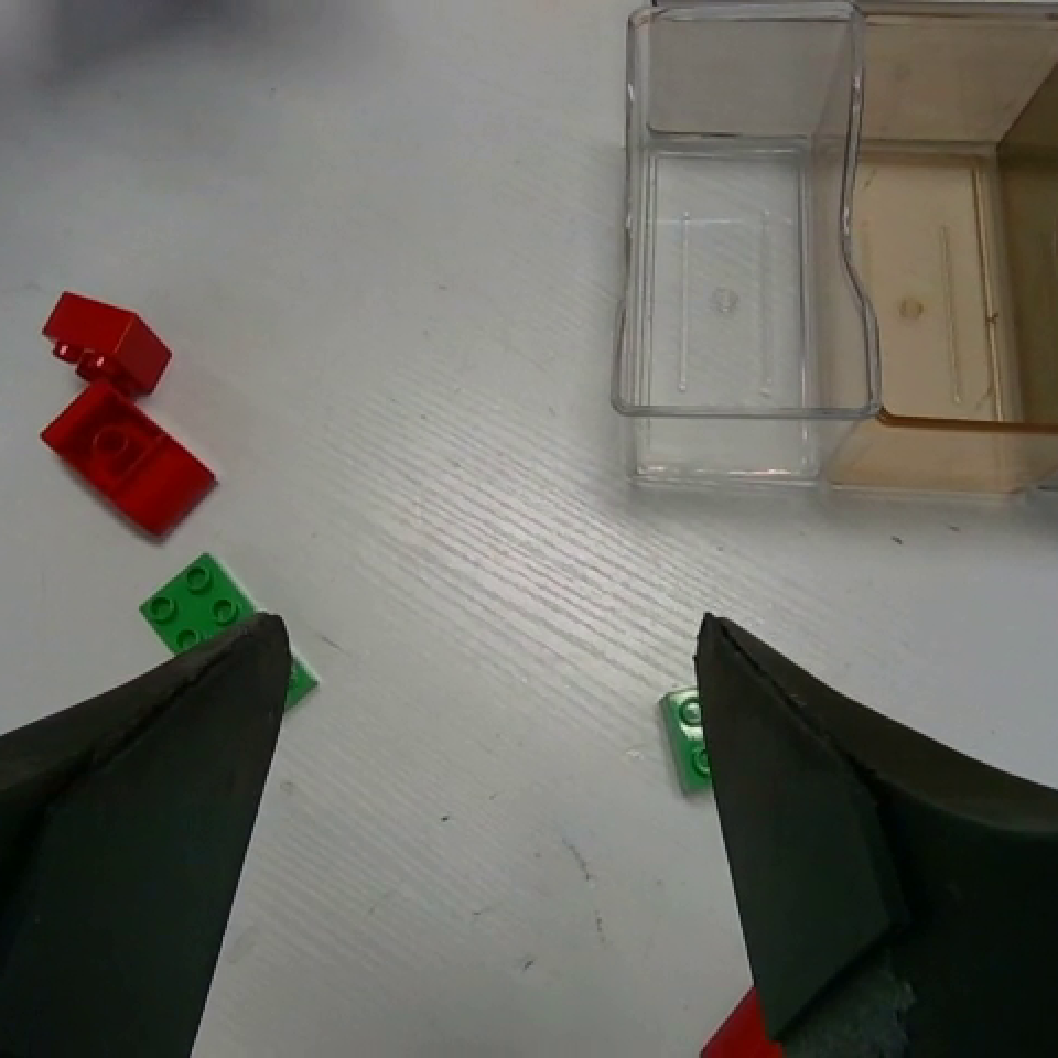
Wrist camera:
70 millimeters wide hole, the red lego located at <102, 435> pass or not Yes
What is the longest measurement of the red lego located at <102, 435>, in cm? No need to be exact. 6 centimeters
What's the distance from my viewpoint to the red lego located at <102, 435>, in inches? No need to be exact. 13 inches
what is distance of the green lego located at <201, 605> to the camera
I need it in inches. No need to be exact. 12 inches
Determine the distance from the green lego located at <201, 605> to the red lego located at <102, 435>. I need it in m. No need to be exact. 0.07 meters
